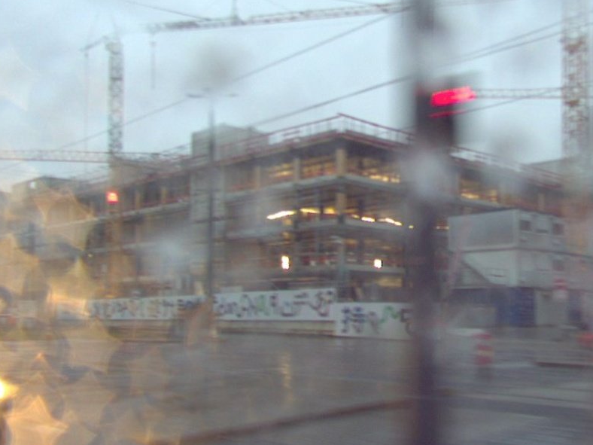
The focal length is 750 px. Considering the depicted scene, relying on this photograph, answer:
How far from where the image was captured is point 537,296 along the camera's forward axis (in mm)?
54235

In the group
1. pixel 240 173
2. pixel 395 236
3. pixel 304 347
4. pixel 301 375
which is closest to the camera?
pixel 301 375

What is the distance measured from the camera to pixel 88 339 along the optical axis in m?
42.2

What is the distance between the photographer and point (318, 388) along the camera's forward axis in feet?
35.1

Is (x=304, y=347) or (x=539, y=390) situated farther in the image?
(x=304, y=347)

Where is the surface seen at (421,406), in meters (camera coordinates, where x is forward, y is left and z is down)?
(9.58, -1.64, 2.33)

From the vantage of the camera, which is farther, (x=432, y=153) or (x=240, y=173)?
(x=240, y=173)

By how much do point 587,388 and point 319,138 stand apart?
177 ft

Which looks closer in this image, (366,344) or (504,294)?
(366,344)

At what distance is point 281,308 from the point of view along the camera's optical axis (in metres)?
52.1

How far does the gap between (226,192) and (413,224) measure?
18961mm

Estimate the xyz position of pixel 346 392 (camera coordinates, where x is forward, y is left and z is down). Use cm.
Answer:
(1026, -71, 230)

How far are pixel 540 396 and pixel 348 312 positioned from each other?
35211 mm

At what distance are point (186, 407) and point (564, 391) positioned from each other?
225 inches

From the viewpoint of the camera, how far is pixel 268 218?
78.5 meters

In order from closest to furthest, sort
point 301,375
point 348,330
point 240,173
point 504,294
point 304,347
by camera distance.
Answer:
point 301,375, point 348,330, point 304,347, point 504,294, point 240,173

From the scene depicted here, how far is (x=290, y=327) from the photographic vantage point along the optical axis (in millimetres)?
50941

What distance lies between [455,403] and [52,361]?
23687 millimetres

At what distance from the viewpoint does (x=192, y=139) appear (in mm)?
79776

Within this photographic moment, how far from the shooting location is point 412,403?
962cm

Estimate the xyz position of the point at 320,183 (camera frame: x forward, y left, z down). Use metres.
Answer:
(64.68, -2.25, -3.21)

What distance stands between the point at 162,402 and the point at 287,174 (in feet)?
227

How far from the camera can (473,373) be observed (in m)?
13.8
